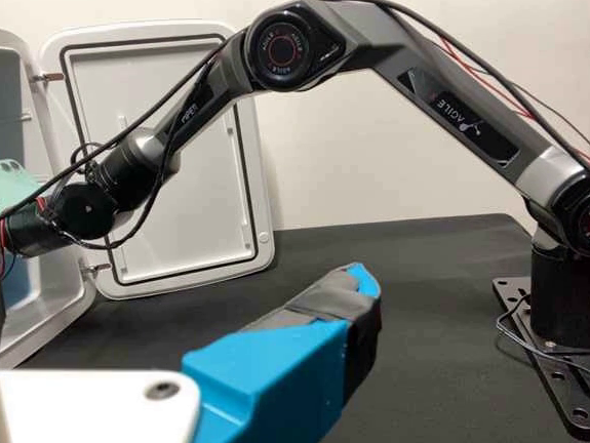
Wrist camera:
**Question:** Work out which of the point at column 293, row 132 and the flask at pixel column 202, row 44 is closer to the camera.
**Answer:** Not in the image

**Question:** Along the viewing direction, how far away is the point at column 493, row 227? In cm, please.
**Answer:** 76.0

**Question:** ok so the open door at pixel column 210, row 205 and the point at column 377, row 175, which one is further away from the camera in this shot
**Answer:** point at column 377, row 175

